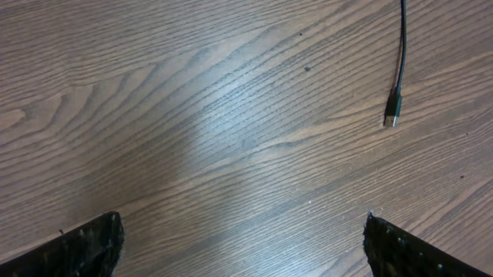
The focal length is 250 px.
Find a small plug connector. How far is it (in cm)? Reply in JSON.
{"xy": [393, 110], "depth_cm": 30.8}
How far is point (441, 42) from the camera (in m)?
0.322
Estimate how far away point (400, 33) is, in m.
0.310
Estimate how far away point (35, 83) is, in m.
0.237
